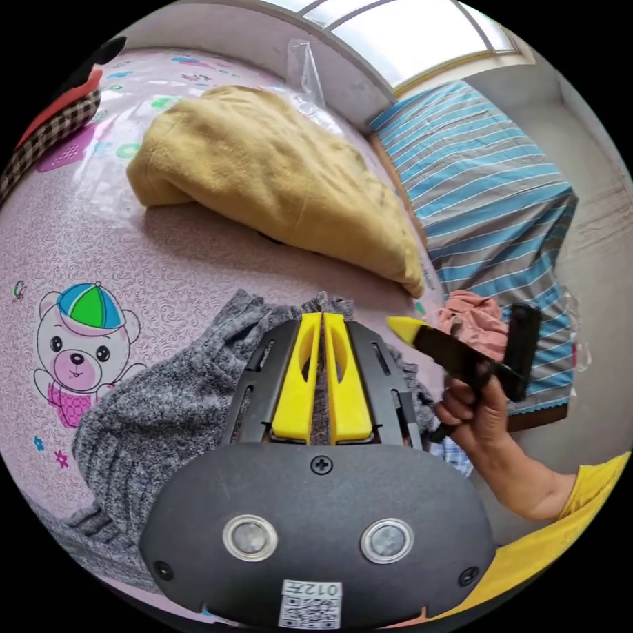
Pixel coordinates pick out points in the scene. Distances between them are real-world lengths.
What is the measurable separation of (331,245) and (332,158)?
203mm

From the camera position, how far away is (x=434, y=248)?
0.88 m

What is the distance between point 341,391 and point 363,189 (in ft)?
1.15

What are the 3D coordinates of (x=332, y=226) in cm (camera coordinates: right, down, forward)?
(2.1, -11.6, 23.5)

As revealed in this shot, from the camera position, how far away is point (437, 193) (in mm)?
800

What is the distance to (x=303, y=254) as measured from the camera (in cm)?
28.2

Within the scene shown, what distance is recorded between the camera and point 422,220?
88.8 cm

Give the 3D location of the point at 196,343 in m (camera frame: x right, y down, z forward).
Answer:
(-0.102, 0.023, 0.145)

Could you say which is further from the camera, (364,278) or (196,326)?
(364,278)

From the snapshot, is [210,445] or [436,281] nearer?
[210,445]

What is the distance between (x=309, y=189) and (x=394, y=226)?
21.3 centimetres

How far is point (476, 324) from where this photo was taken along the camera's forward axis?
0.61 meters

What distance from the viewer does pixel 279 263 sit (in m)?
0.25

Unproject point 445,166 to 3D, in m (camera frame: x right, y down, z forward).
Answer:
(0.706, -0.820, 0.726)

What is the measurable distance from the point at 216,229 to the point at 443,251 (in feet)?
3.48

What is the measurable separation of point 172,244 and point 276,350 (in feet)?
0.56

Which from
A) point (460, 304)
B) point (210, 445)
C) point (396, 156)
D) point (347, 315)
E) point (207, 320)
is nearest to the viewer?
point (210, 445)

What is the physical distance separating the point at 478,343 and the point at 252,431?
0.77 meters

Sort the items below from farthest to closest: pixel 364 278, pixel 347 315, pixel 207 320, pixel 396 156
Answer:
pixel 396 156, pixel 364 278, pixel 347 315, pixel 207 320

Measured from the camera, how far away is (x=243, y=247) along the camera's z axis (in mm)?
216

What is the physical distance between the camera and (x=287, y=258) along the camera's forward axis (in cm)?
25.7

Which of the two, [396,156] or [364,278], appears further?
[396,156]

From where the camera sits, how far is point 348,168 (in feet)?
1.02
